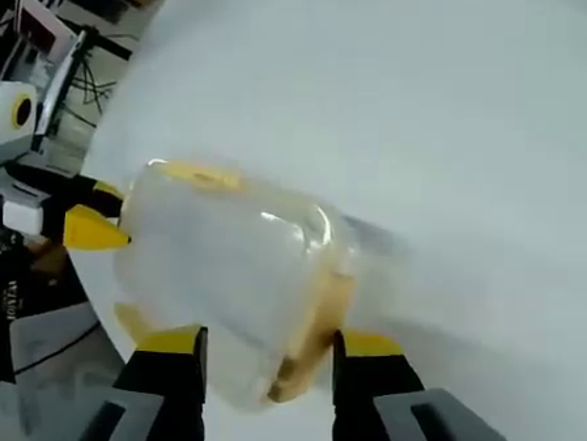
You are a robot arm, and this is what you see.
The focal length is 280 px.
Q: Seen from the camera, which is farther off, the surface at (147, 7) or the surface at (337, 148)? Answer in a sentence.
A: I think the surface at (147, 7).
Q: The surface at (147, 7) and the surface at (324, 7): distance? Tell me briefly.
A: Estimated: 498.2 cm.
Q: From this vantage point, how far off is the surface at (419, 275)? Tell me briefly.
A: Estimated at 14.9 cm.
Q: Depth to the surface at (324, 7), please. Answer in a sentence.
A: I'd say 22.1 cm.
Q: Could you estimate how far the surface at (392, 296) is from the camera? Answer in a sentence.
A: The camera is 15.5 cm from the surface at (392, 296).
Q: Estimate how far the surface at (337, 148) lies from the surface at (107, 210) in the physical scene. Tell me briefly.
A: Somewhere around 19.6 cm.
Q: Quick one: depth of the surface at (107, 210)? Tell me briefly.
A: Roughly 19.9 cm from the viewpoint.
